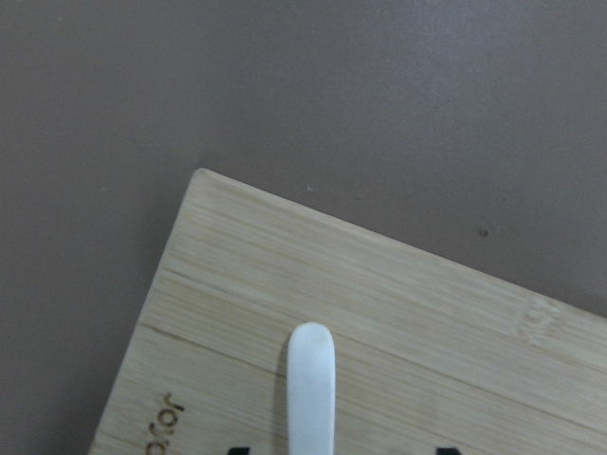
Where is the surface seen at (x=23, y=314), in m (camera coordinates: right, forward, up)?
(-0.118, 0.183, -0.037)

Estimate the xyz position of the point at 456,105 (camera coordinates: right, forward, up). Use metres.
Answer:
(0.064, 0.183, 0.050)

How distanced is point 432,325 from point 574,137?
0.10m

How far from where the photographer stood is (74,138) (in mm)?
182

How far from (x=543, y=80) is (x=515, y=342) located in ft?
0.36

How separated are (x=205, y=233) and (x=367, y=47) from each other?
0.333ft

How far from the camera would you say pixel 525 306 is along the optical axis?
0.17m

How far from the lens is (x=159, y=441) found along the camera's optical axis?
0.17 metres

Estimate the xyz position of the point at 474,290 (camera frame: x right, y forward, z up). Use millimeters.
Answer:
(65, 167, -25)

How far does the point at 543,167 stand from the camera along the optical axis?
0.18m

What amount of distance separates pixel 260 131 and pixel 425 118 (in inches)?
2.72

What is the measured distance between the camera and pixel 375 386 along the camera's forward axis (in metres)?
0.17

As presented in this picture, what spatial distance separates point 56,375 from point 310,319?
0.11m

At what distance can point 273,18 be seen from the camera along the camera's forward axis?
0.598 feet

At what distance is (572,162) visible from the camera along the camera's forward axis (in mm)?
184

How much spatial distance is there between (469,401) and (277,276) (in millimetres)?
87

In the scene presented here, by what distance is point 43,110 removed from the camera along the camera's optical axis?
182 millimetres

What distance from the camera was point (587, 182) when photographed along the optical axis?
0.603ft
